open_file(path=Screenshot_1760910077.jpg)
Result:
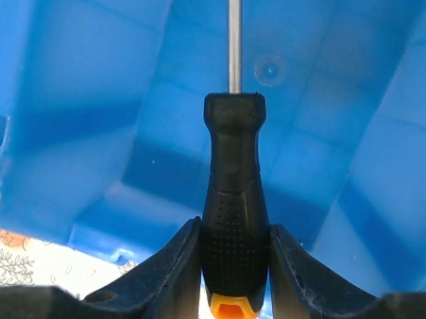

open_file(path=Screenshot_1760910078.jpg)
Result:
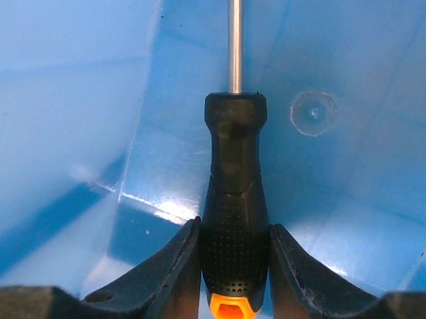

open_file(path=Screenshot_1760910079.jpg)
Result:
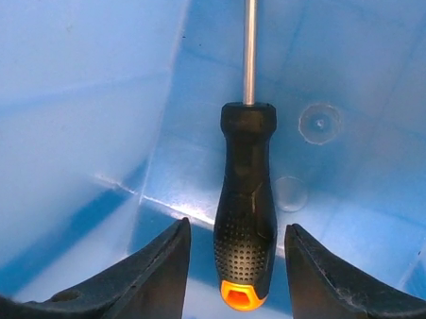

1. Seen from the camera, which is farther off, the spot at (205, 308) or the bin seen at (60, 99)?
Probably the spot at (205, 308).
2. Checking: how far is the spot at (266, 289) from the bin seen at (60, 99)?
11.0 cm
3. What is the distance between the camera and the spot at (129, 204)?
Roughly 16.4 cm from the viewpoint.
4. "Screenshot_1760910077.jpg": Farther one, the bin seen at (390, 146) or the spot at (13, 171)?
The bin seen at (390, 146) is the farther one.
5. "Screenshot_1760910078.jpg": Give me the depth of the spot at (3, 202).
Estimated at 8.7 cm.
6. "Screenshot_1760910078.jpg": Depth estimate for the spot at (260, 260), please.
About 12.9 cm from the camera.
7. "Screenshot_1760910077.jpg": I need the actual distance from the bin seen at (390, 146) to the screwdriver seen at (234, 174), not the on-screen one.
Close to 8.9 cm.
